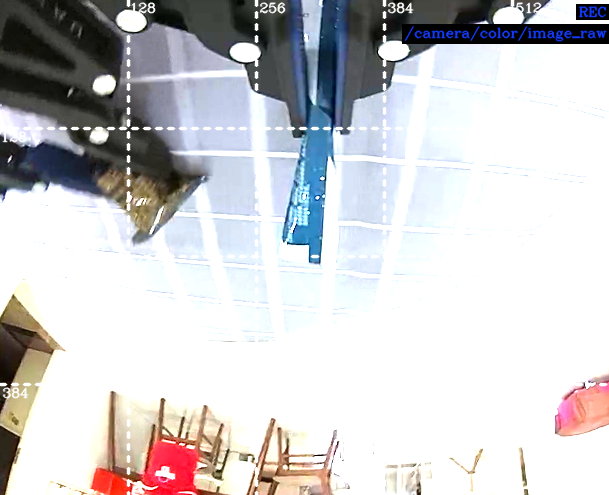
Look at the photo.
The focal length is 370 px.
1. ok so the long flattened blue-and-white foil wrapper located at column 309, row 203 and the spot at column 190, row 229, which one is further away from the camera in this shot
Looks like the spot at column 190, row 229.
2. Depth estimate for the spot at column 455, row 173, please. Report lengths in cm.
Approximately 16cm.
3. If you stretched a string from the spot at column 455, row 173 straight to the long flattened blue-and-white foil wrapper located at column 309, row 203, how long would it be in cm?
Approximately 8cm.
